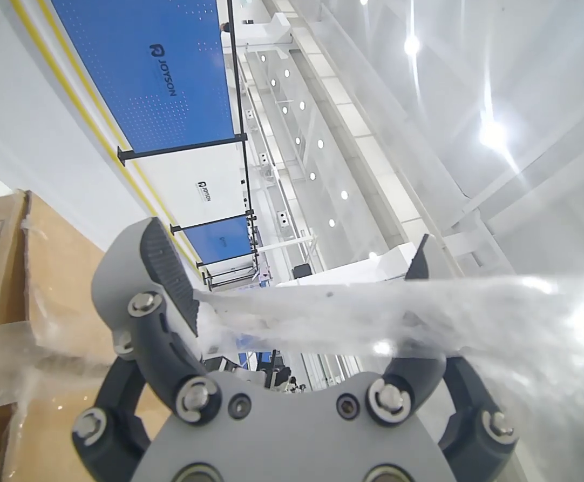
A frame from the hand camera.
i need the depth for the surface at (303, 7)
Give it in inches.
378.2 inches from the camera.

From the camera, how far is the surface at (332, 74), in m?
The camera is 9.612 metres from the surface at (332, 74).

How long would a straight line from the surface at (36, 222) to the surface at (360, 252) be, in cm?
The distance is about 942.0 centimetres.

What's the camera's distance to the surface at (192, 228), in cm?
375.4 centimetres, roughly.

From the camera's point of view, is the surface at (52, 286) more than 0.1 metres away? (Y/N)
Y

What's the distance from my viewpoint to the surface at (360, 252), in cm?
Maybe 921.7 centimetres.

